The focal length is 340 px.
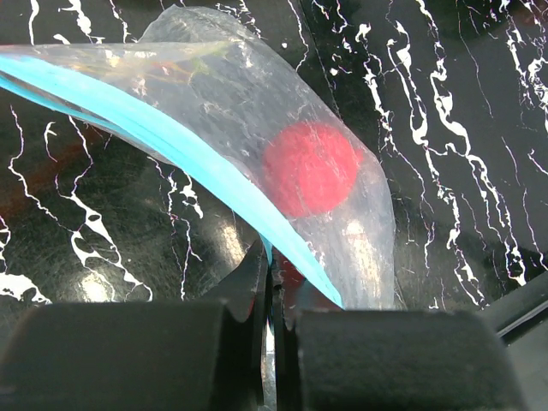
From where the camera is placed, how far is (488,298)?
1.057ft

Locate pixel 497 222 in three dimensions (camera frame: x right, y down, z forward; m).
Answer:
(0.224, 0.014, 0.333)

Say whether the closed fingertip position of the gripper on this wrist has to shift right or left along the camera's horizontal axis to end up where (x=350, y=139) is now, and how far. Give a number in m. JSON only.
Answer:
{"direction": "right", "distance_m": 0.067}

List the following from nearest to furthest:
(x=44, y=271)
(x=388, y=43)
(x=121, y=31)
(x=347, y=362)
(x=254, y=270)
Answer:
1. (x=347, y=362)
2. (x=254, y=270)
3. (x=44, y=271)
4. (x=121, y=31)
5. (x=388, y=43)

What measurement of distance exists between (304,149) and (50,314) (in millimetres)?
248

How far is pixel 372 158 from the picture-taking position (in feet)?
0.970

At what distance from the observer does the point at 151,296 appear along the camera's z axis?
0.235 metres

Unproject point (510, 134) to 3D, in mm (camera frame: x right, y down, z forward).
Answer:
(249, -78, 349)

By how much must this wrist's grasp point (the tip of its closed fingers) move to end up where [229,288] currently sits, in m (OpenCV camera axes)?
(-0.010, 0.003, -0.058)

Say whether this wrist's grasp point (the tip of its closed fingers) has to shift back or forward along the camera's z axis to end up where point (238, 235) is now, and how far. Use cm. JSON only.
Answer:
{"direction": "forward", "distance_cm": 10.7}

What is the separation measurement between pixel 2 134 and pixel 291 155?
197 mm

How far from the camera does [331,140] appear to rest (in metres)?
0.282

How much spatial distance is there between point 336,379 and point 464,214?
342 millimetres

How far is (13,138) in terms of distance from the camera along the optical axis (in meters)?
0.218

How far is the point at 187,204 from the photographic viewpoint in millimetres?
247

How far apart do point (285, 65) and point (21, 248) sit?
23.6 cm

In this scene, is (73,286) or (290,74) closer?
(73,286)

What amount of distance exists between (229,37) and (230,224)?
0.486 feet

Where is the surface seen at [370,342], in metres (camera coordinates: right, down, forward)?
(0.010, 0.013, 0.033)

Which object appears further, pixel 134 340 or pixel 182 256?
pixel 182 256

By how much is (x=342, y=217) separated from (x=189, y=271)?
13.0cm

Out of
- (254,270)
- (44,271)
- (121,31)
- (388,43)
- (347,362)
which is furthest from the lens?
(388,43)

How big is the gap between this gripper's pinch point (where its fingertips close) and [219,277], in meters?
0.112

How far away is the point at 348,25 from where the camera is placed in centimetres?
30.2

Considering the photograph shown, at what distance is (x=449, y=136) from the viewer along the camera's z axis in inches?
12.79

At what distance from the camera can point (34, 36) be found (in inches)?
8.94
